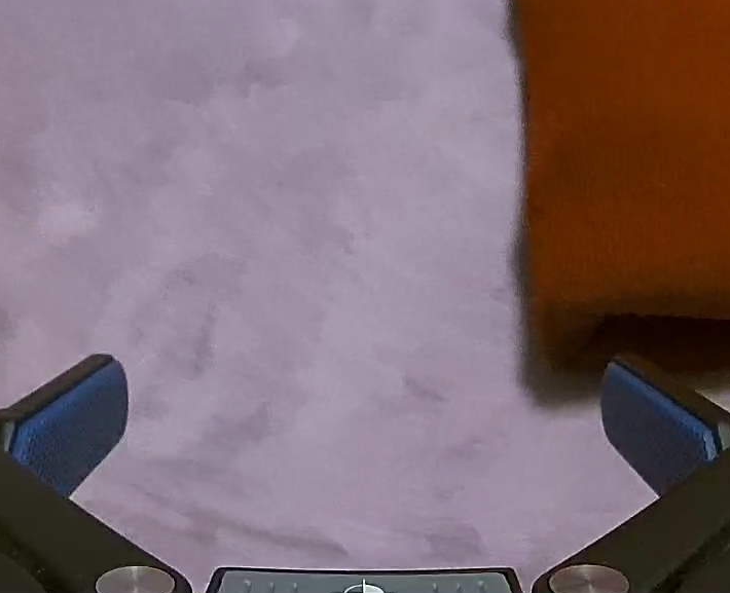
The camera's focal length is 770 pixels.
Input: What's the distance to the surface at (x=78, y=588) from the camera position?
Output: Approximately 0.065 meters.
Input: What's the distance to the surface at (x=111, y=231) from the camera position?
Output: Approximately 0.313 meters.
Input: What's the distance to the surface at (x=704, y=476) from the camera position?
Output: Approximately 0.083 meters.
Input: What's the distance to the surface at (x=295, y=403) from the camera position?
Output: Approximately 0.266 meters.
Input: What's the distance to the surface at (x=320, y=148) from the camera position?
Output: Approximately 0.320 meters.
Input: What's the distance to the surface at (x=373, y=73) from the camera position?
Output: Approximately 0.338 meters.
